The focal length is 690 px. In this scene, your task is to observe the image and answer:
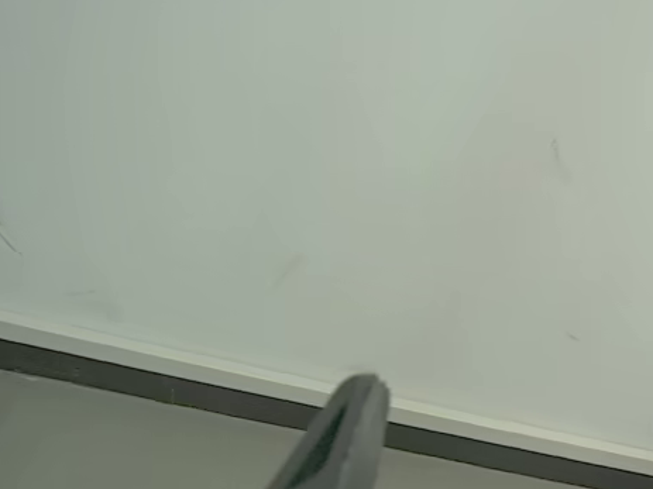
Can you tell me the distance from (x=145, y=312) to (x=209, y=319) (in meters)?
0.062

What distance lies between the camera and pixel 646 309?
1.989 feet

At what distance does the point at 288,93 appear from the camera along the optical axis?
598 millimetres

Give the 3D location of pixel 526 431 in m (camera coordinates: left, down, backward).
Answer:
(-0.209, 0.199, -0.699)

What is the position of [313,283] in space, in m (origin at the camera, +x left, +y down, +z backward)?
(0.010, 0.038, -0.677)

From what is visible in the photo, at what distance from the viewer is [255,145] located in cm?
62.6

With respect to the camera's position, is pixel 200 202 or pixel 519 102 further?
pixel 200 202

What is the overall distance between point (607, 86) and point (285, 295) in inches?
13.77

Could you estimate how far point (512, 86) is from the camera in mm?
548

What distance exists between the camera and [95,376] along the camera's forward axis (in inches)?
30.74

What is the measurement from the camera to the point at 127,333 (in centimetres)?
75.3

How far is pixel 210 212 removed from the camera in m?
0.665

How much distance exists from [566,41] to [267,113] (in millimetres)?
247

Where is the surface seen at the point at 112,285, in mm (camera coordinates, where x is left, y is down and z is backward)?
(197, 42, -727)

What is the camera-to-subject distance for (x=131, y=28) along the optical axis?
604 mm

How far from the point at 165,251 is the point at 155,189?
0.061 m

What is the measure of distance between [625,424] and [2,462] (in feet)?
1.987

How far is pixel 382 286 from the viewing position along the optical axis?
0.661m

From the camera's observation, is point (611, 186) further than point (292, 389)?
No

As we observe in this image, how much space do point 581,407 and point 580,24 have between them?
381 mm

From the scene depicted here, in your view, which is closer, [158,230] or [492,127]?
[492,127]
